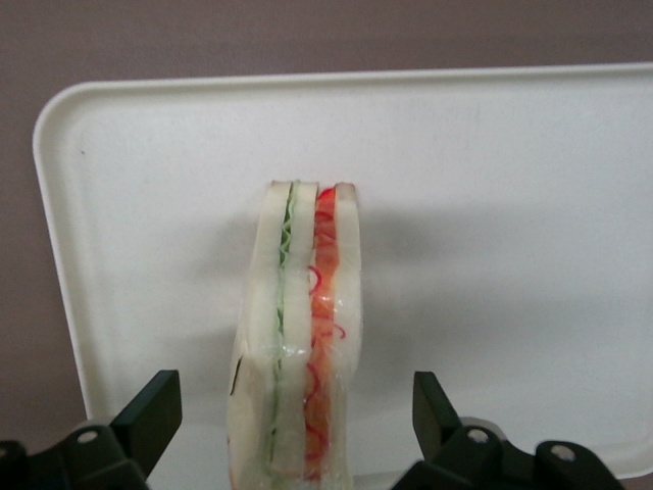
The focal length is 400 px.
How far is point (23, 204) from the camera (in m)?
0.208
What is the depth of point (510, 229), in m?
0.236
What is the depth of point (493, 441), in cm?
10.2
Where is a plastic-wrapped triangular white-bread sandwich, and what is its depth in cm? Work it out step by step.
Position in the image: (298, 336)
Edge pixels: (236, 333), (360, 341)
Apparent size = √((360 − 236)² + (341 − 333)²) = 124 px
Physical size ≈ 4.9 cm
Depth = focal length × physical size ÷ apparent size = 400 × 4.9 ÷ 124 = 15.8 cm
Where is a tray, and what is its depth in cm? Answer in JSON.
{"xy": [504, 181], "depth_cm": 23.0}
